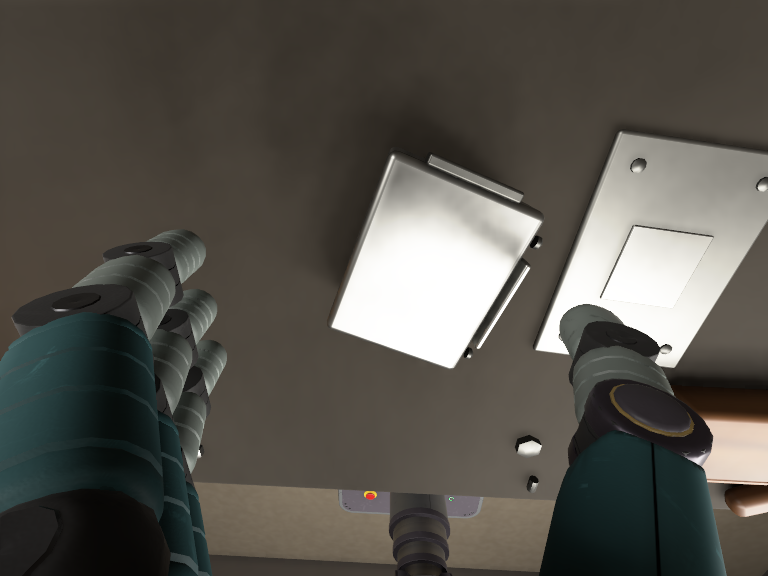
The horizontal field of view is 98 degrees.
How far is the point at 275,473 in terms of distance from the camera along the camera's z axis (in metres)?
0.468

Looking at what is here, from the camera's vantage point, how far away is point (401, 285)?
0.256m

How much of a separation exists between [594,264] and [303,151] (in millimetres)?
288

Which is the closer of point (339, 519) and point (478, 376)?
point (478, 376)

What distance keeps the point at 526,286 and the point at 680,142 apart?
165 mm

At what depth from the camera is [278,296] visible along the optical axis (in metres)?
0.348

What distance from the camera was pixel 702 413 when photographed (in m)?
0.339

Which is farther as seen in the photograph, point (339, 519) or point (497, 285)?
point (339, 519)

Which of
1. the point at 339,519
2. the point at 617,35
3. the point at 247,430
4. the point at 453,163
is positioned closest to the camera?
the point at 453,163

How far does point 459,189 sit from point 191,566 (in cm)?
22.0

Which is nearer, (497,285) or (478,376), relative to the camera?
(497,285)

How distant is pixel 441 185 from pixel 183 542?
213mm

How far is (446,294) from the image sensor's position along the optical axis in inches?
10.17

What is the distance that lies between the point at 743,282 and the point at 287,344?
47.1cm

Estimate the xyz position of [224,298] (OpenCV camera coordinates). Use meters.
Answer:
(-0.169, 0.011, 0.351)

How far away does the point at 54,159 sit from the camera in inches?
11.65

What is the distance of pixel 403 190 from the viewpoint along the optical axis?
226 mm

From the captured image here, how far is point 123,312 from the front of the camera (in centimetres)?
10.1

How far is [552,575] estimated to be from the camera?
7.8 centimetres

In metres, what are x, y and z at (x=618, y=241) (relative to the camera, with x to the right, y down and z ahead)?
(0.216, -0.043, 0.305)

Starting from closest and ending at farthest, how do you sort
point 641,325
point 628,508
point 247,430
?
point 628,508
point 641,325
point 247,430

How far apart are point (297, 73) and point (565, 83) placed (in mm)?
212

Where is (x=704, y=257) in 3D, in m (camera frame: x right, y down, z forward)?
(0.299, -0.028, 0.309)
